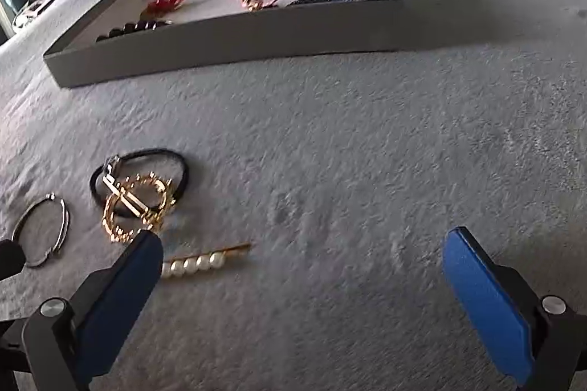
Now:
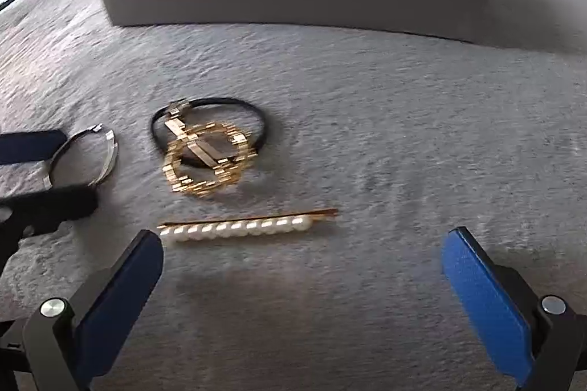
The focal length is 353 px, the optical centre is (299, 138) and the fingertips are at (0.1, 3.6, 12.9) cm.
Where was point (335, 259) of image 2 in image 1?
[248, 291]
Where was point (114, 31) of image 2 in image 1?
[63, 93]
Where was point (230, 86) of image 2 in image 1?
[158, 136]
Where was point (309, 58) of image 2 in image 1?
[230, 97]
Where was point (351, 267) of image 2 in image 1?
[264, 298]
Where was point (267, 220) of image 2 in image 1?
[188, 260]
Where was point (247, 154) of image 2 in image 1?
[168, 201]
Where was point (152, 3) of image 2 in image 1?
[92, 63]
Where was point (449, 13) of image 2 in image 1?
[366, 26]
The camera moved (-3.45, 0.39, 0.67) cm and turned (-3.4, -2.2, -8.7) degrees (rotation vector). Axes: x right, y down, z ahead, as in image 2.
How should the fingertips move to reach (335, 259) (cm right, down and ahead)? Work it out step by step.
In image 1: (248, 291)
Lens distortion: too large to triangulate
Depth: about 11.7 cm
Right of the camera: about 1.3 cm
Down from the camera: about 4.2 cm
Offset = (right, down, depth) - fingertips = (1.3, 4.2, 11.7) - (0.1, 3.6, 12.9) = (1.2, 0.6, -1.2) cm
Would the fingertips close on that exact spot? yes
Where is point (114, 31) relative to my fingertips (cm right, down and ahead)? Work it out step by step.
In image 1: (63, 93)
Lens distortion: too large to triangulate
Depth: about 25.8 cm
Right of the camera: about -15.6 cm
Down from the camera: about -9.0 cm
Offset = (right, down, depth) - fingertips = (-15.6, -9.0, 25.8) - (0.1, 3.6, 12.9) = (-15.7, -12.6, 12.9) cm
Would the fingertips close on that exact spot? no
